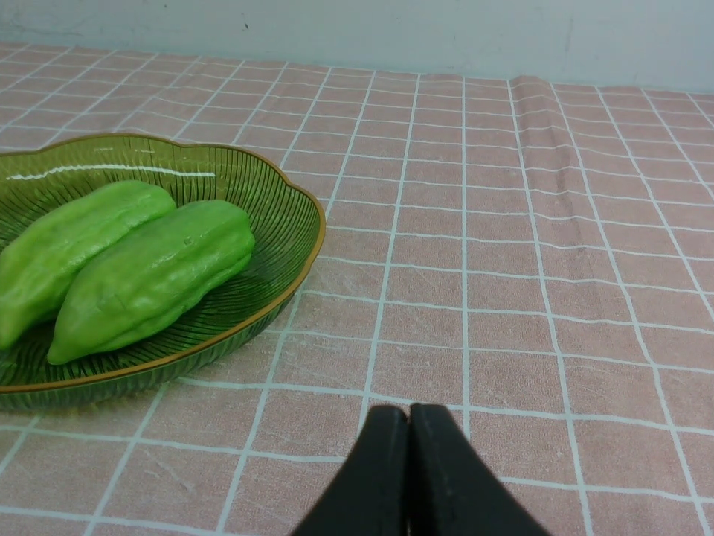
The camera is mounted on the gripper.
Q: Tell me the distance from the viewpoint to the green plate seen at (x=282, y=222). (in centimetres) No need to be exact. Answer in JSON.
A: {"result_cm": 42}
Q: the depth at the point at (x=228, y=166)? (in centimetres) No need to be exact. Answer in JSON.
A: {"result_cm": 45}
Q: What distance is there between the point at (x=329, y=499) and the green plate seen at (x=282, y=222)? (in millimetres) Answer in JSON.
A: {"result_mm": 345}
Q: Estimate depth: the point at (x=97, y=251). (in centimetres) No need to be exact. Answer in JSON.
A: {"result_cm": 35}
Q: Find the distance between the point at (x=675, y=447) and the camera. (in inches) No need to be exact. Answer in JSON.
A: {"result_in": 12}
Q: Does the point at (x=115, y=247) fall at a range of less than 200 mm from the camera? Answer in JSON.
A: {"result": false}
